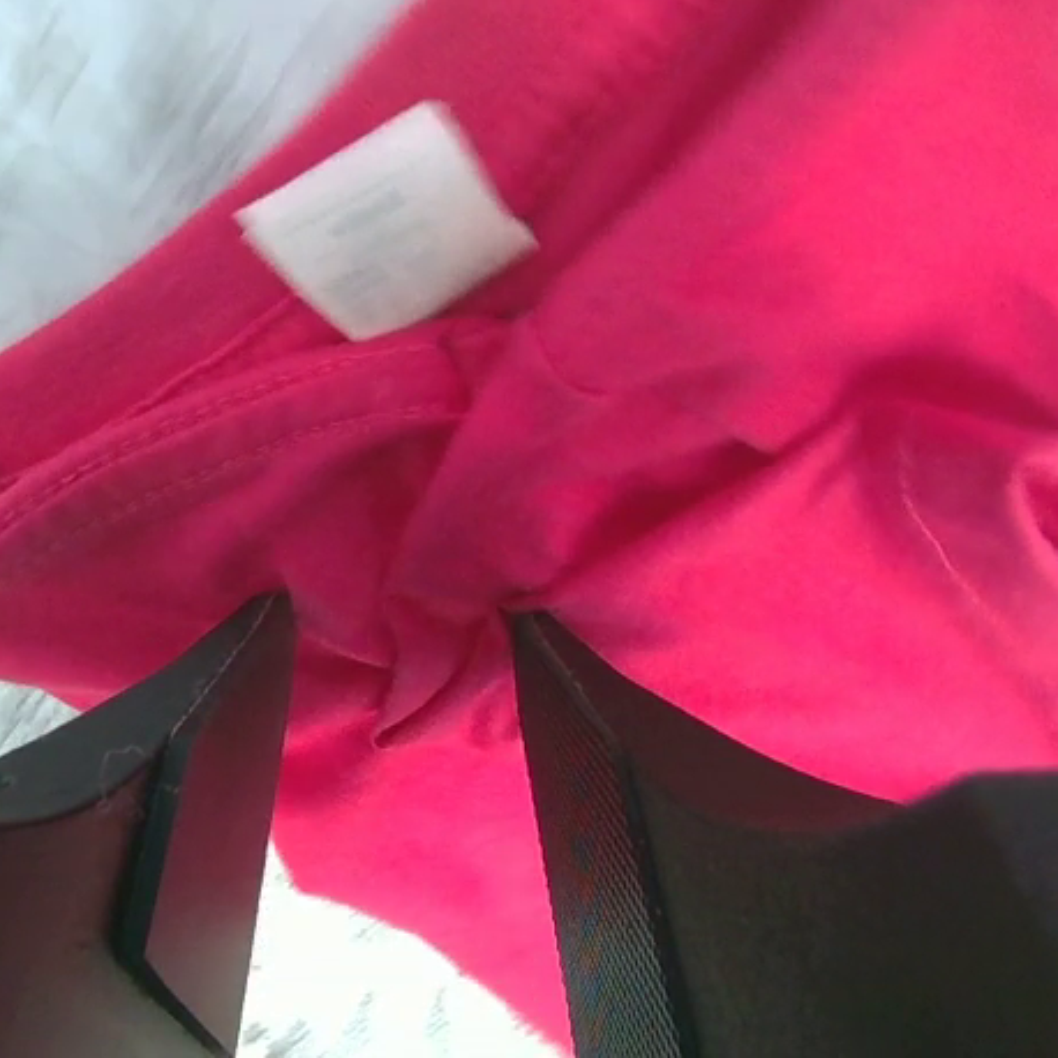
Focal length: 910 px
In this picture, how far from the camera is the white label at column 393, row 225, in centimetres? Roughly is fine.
It's roughly 11 centimetres from the lens.
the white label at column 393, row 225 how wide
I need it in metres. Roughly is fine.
About 0.03 metres across.
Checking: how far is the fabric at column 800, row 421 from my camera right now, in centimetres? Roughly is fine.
Somewhere near 13 centimetres.
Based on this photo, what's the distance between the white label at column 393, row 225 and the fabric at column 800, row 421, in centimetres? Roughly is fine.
roughly 6 centimetres
